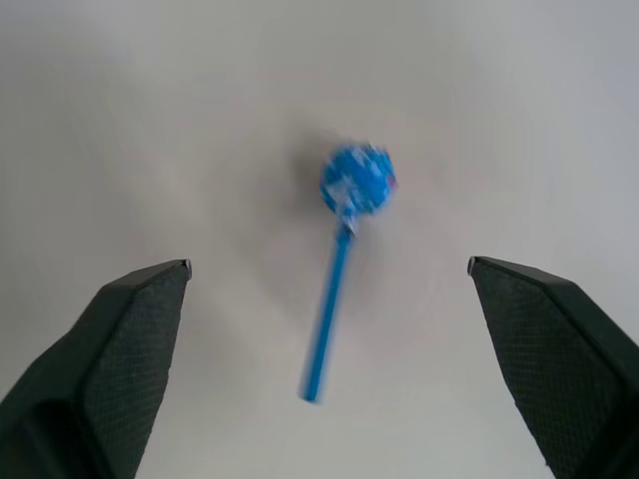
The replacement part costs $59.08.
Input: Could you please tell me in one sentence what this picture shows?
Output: A wrapped blue lollipop with a blue stick lies on a plain pale surface between two dark gripper fingers.
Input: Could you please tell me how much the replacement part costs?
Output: It costs $59.08.
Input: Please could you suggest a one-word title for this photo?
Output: Lollipop
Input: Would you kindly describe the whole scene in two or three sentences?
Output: The view looks down on a plain, light greyish surface with a single lollipop in a blue and white wrapper lying on it. Its blue stick points toward the bottom of the photo. Two dark, textured gripper fingers come in from the lower left and lower right.
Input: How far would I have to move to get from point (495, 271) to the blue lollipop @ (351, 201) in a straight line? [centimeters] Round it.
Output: 5 centimetres
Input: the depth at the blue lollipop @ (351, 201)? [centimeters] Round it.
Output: 13 centimetres
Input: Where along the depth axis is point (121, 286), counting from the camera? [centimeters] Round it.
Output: 8 centimetres
